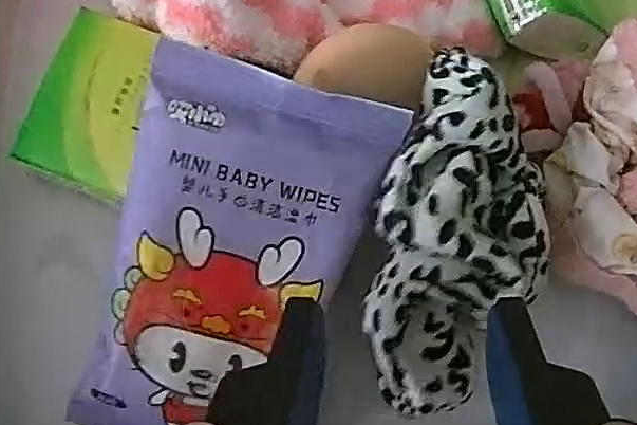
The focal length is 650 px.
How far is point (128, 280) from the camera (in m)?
0.135
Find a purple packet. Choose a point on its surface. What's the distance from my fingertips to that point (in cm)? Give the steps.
Where the fingertips would meet: at (398, 321), depth ≈ 13.1 cm
Purple packet: at (253, 185), depth ≈ 14.5 cm
Forward = object depth − fingertip depth = 14.5 − 13.1 = 1.4 cm
Right of the fingertips ≈ -3.3 cm
Down from the fingertips ≈ -2.7 cm
Distance = √(forward² + right² + down²) = √(1.4² + (-3.3)² + (-2.7)²) = 4.5 cm
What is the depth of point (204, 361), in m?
0.138
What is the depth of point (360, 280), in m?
0.178
